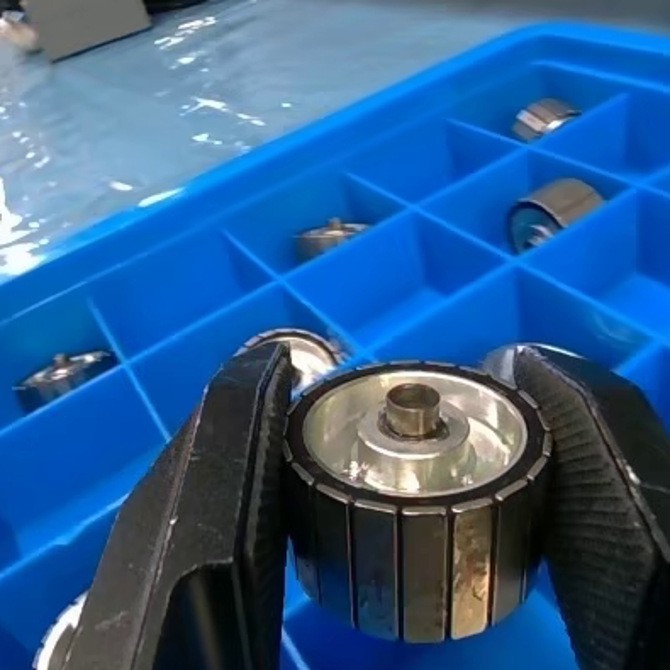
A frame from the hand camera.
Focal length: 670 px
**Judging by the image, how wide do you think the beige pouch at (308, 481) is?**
I can't spot any beige pouch.

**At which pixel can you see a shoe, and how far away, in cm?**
I don't see the shoe anywhere in the frame.

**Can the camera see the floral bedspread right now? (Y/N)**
N.

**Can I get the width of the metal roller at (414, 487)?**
2.9 centimeters.

